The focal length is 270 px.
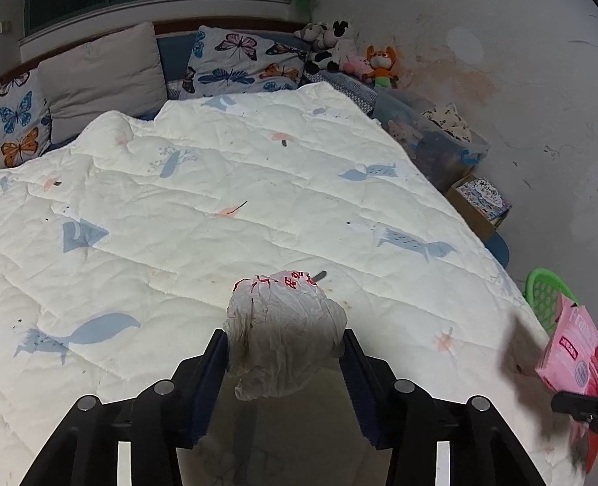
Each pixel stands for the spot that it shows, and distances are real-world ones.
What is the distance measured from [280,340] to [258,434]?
0.059 m

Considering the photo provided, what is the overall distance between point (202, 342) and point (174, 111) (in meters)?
0.303

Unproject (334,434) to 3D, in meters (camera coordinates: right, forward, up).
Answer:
(0.021, 0.119, -0.102)

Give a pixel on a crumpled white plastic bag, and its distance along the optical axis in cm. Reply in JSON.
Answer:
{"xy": [282, 334], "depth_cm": 10.7}

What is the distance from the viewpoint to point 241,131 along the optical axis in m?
0.300

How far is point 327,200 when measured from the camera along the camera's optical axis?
0.246 meters

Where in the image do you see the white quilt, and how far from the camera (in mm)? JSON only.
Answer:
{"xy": [150, 214], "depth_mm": 196}

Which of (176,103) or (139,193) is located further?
(176,103)

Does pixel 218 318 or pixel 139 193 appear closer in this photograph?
pixel 218 318

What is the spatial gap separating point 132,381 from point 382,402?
0.421ft

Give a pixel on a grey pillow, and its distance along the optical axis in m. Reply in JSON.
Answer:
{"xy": [105, 73], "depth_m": 0.789}

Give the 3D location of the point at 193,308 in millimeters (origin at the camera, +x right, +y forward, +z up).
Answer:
(-64, 153, -39)

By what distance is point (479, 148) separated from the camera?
780 millimetres

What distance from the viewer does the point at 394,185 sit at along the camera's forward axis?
0.959 ft

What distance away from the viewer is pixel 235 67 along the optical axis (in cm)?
108.1

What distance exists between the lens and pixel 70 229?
16.9 centimetres

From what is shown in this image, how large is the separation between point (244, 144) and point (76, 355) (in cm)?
25.5

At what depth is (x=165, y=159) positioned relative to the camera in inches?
9.69

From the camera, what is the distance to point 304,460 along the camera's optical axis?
107 millimetres

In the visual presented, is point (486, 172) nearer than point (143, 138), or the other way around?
point (143, 138)
